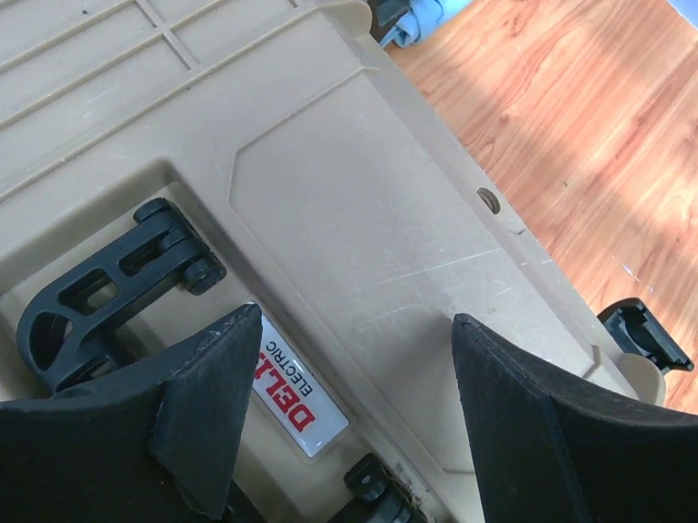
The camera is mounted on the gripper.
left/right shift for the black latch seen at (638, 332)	16.4 cm to the right
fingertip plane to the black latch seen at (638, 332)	4.9 cm
